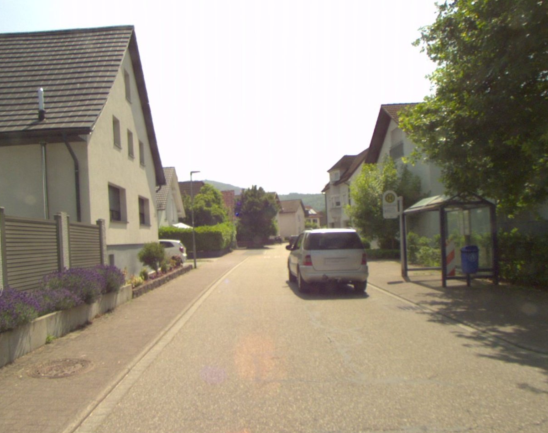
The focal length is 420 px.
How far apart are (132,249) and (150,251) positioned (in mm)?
717

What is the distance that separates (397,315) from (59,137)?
913 cm

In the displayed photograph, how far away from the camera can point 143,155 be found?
17.9 meters

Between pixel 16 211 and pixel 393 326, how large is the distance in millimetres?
9998

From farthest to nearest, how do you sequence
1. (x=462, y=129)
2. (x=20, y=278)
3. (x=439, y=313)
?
1. (x=462, y=129)
2. (x=439, y=313)
3. (x=20, y=278)

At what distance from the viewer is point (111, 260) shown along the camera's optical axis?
12.9 meters

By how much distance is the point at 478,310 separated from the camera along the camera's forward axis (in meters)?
8.96

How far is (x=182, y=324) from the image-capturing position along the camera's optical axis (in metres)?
8.08

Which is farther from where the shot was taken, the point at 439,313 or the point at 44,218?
the point at 44,218

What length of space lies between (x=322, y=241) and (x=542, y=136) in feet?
15.9

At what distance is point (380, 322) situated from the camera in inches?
321

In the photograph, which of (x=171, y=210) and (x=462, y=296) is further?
(x=171, y=210)

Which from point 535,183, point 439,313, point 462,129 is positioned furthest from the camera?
point 535,183

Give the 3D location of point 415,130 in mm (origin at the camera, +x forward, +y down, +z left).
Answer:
(10255, -1992, -3230)

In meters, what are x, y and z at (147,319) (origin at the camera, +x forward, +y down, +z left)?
(8.41, 2.17, 2.72)

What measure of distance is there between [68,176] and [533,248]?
12.2 meters

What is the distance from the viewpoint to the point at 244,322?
826cm

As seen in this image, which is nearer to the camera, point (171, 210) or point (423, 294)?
point (423, 294)

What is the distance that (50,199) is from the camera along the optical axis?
10917 mm

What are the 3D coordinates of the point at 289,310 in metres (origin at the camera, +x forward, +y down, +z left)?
(9.45, 2.17, -0.30)

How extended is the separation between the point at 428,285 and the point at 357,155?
1342 inches

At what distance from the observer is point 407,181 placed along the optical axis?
2441 centimetres

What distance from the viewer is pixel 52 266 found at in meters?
7.45
